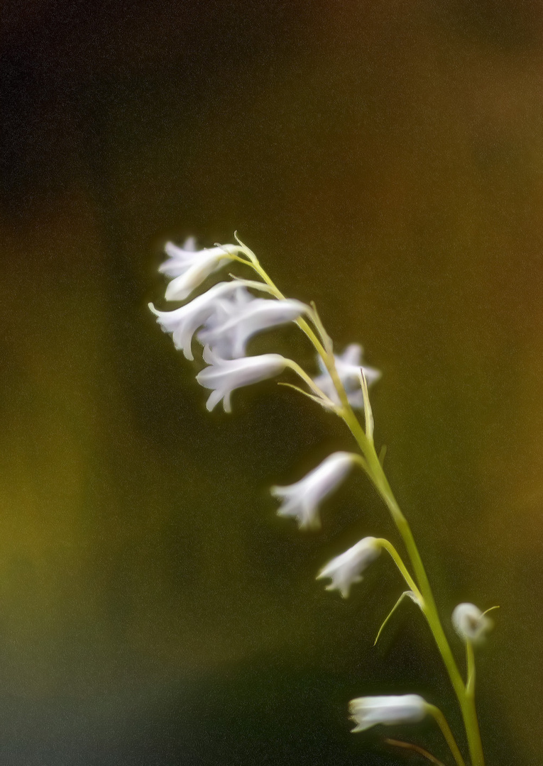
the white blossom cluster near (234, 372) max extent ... 9.9 centimetres
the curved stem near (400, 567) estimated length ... 1.5 centimetres
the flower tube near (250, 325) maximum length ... 1.9 centimetres
